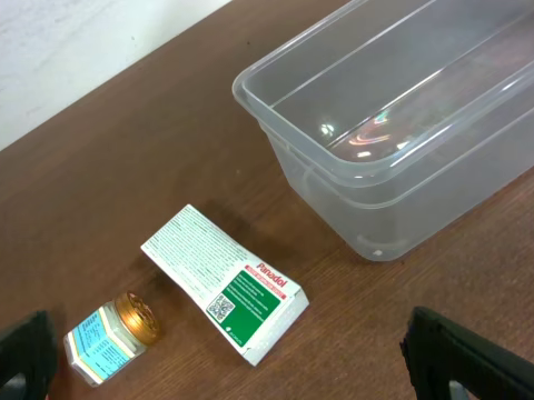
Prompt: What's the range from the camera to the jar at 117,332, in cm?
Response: About 22 cm.

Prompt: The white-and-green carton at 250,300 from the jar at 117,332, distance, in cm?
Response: Just about 9 cm.

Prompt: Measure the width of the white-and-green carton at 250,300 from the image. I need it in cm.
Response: Roughly 5 cm.

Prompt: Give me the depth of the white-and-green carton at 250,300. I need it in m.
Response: Roughly 0.21 m.

